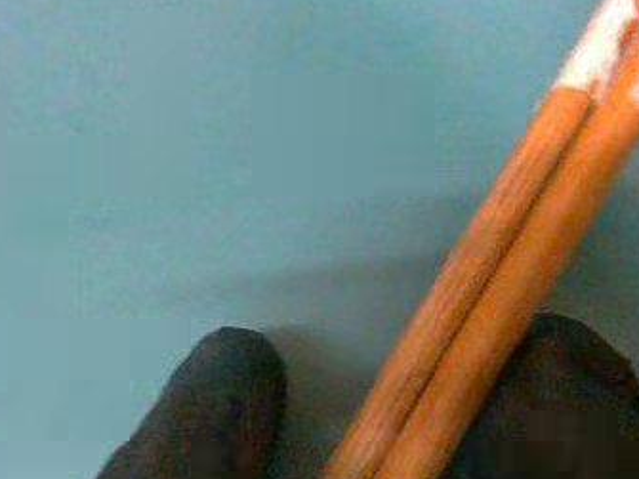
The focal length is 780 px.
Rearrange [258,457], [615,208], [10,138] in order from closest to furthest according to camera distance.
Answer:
[258,457], [615,208], [10,138]

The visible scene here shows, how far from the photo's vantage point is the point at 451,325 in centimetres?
9.1

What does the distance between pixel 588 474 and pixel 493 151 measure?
52mm

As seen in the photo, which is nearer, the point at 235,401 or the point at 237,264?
the point at 235,401

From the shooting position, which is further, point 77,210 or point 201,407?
point 77,210

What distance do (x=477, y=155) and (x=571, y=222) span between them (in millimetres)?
19

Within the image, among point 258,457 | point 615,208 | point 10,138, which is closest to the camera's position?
point 258,457

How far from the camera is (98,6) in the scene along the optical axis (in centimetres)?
12.5

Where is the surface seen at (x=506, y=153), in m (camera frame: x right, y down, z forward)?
(0.025, -0.012, 0.106)

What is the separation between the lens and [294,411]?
96mm

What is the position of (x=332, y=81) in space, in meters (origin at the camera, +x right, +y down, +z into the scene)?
(0.002, -0.024, 0.116)

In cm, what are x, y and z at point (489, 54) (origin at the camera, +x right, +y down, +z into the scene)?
(2.4, -2.6, 11.1)

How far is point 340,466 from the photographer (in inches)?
3.43

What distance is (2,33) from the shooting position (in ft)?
0.408

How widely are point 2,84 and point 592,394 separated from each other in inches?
3.85

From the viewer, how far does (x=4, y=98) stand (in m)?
0.120

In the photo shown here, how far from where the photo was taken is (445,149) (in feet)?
0.357

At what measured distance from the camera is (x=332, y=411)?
0.312ft

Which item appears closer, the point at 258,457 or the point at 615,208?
the point at 258,457

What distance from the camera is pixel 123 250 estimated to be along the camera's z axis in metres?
0.108

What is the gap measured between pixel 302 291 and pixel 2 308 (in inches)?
1.65

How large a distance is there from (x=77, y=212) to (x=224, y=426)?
50 mm

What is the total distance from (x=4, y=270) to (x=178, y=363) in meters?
0.030
